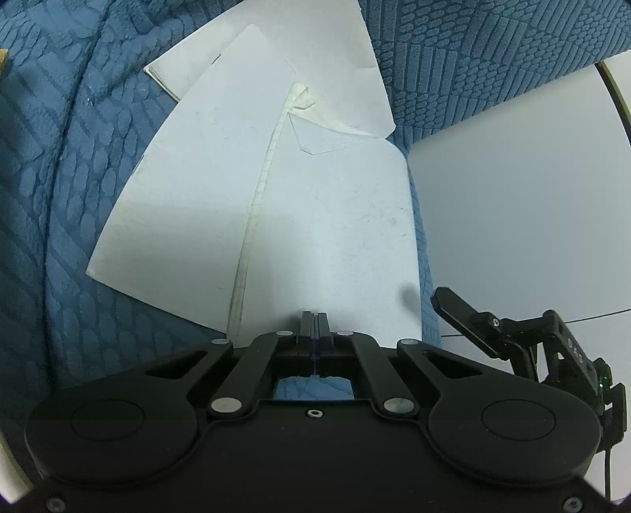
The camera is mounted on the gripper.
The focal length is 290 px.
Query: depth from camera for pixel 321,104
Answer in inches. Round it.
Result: Pixel 321,104 sits about 9 inches away.
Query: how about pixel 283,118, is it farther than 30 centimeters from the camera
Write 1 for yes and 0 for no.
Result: 0
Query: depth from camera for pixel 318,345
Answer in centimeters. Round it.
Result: I'd estimate 11 centimeters.
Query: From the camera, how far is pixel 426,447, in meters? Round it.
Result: It's roughly 0.04 meters from the lens.
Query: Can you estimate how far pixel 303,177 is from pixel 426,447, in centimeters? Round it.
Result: About 18 centimeters.
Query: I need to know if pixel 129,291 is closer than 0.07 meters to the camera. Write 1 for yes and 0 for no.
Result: 0
